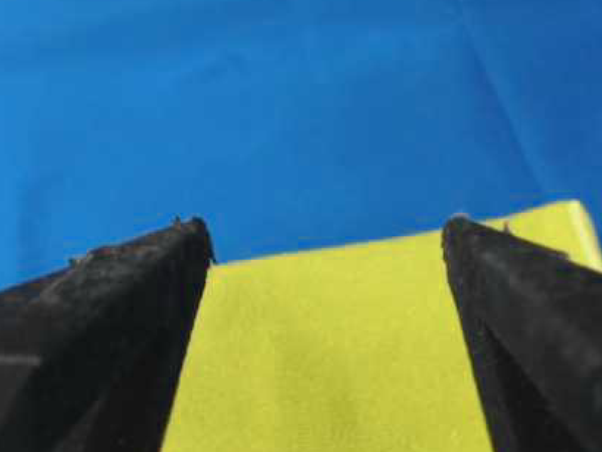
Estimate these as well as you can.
Q1. When you look at this photo, can you tell me which of the two, point column 37, row 37 or point column 140, row 288, is positioned farther away from the camera that took it?
A1. Point column 37, row 37

Q2. Need the closer of point column 501, row 15 and point column 118, row 316 to the camera.
A2. Point column 118, row 316

Q3. How far does point column 511, row 75 sit from point column 37, row 37? In inches, please.
A3. 10.6 inches

Q4. Checking: how far is point column 284, row 173 from my camera right now? In inches, please.
A4. 18.9 inches

